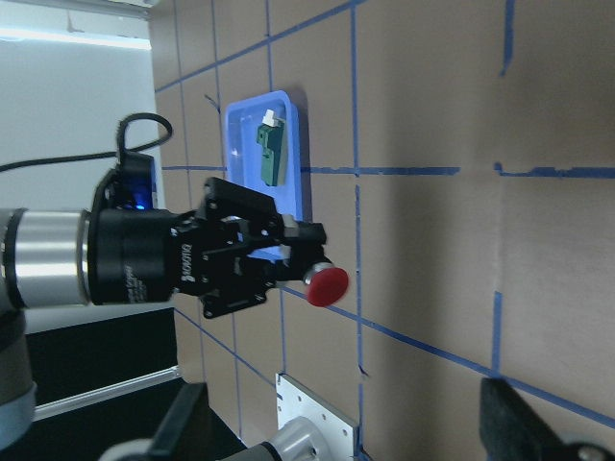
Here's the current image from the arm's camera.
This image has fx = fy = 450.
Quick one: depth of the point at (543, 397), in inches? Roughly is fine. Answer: It's about 19 inches away.
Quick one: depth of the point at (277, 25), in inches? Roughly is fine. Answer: It's about 32 inches away.
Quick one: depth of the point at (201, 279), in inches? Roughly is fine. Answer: It's about 13 inches away.
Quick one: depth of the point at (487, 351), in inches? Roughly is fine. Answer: It's about 21 inches away.
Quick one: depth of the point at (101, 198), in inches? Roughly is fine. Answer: It's about 14 inches away.
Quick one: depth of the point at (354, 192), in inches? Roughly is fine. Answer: It's about 27 inches away.
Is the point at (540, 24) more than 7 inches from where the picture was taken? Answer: yep
